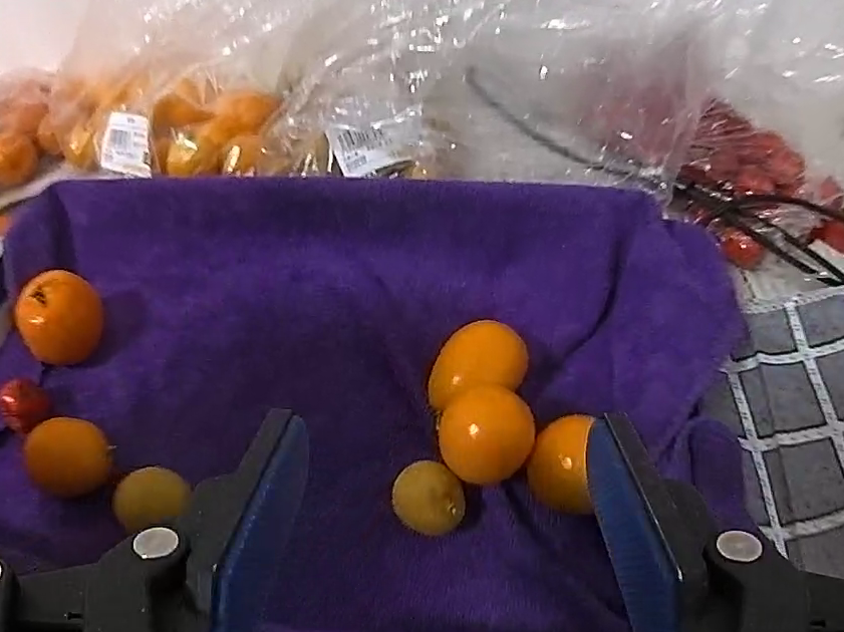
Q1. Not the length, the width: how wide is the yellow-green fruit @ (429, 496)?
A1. Approximately 0.9 in.

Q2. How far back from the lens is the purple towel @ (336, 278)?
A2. Approximately 11.1 in.

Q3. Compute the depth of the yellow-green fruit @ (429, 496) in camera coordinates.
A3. Approximately 7.5 in.

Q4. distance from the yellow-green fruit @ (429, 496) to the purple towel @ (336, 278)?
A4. Approximately 4.9 in.

